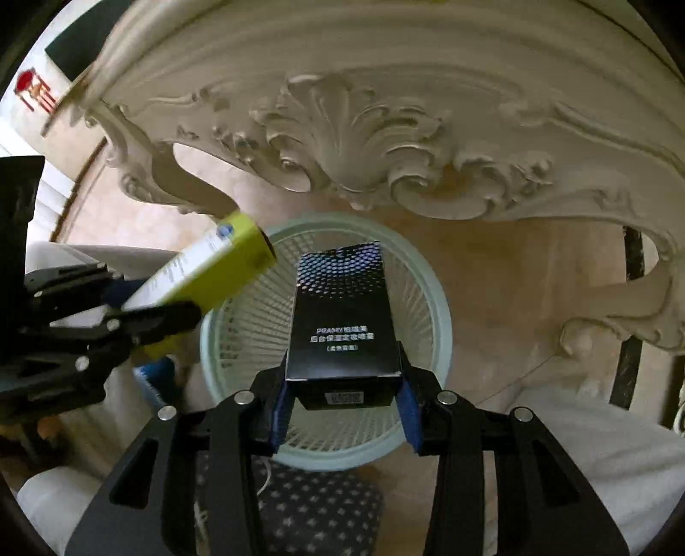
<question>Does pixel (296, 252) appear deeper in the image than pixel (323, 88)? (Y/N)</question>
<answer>Y</answer>
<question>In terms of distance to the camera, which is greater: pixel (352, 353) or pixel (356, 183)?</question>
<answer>pixel (356, 183)</answer>
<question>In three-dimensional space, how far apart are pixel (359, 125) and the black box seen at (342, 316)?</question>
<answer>approx. 10.0 cm</answer>
